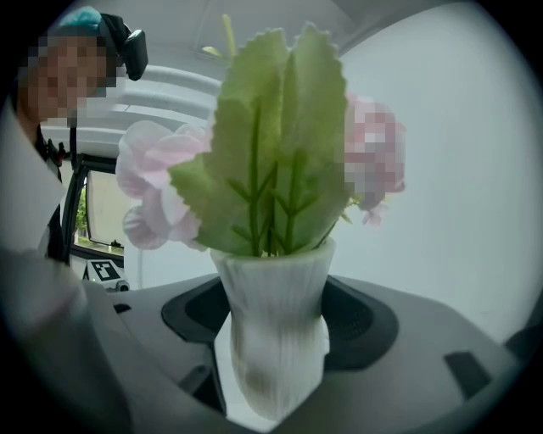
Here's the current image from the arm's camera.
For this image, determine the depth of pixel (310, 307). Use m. 0.066 m
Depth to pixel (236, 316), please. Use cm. 6.7 cm
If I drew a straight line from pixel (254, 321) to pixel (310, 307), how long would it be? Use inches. 1.4 in
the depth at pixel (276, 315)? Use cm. 6.1 cm
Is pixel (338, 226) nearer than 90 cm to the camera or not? yes
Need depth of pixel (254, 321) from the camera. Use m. 0.063 m
